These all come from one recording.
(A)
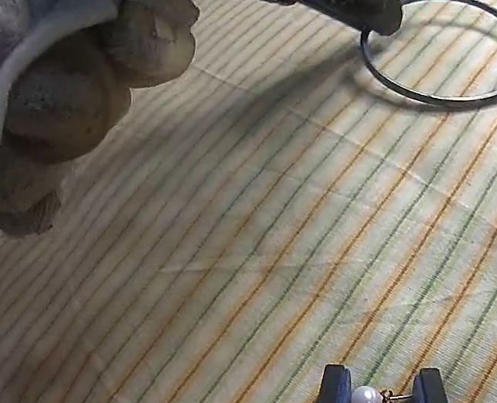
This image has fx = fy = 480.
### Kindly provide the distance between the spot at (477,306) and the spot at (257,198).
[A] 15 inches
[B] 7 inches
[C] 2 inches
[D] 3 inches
D

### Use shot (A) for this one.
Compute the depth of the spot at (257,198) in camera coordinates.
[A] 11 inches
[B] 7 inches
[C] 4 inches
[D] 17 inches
B

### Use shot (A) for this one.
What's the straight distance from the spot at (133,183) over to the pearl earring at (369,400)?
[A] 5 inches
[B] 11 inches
A

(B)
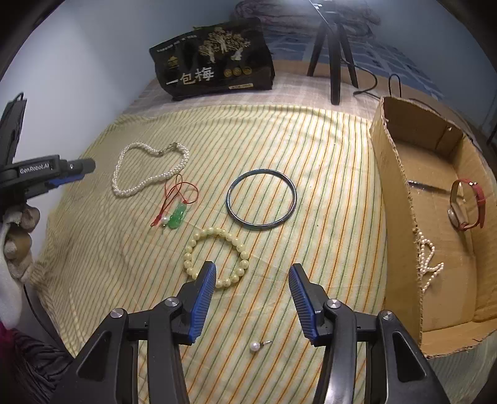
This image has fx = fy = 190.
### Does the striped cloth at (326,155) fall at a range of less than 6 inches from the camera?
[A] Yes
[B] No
B

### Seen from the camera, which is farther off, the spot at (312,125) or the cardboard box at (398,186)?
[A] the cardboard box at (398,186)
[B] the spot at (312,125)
B

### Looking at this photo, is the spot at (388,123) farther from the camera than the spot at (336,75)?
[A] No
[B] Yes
A

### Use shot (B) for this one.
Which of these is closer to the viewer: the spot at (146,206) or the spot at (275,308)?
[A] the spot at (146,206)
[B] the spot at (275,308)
B

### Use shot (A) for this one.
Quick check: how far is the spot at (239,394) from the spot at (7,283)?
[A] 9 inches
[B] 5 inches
B

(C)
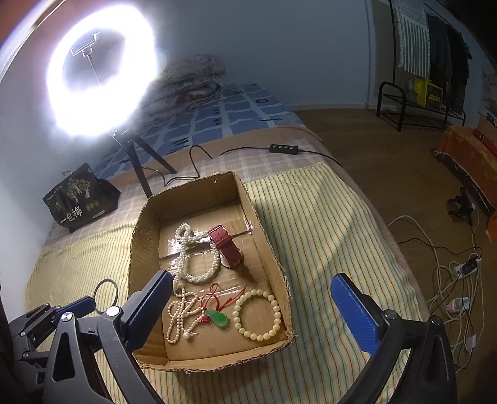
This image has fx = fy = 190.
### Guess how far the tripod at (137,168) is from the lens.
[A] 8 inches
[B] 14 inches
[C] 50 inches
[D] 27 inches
B

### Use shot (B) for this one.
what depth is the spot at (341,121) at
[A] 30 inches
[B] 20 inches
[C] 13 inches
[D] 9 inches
D

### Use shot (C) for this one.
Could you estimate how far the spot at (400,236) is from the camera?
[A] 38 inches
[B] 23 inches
B

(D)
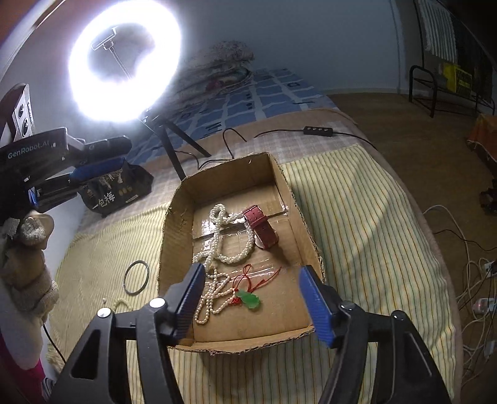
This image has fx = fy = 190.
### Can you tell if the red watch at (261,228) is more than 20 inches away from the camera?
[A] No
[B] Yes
A

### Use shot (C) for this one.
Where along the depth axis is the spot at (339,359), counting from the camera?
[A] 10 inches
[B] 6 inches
B

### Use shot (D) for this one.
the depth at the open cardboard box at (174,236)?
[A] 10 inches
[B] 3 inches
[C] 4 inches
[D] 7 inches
A

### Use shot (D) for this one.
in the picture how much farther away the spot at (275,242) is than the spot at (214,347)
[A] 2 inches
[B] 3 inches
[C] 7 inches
B

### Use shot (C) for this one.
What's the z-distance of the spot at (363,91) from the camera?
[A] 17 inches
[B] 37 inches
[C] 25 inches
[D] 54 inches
D

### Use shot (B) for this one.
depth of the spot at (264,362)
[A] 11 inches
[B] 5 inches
B

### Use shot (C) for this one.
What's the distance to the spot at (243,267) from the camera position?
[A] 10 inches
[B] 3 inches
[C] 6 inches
A

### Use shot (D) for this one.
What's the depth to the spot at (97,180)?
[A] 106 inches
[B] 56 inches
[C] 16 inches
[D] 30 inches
C

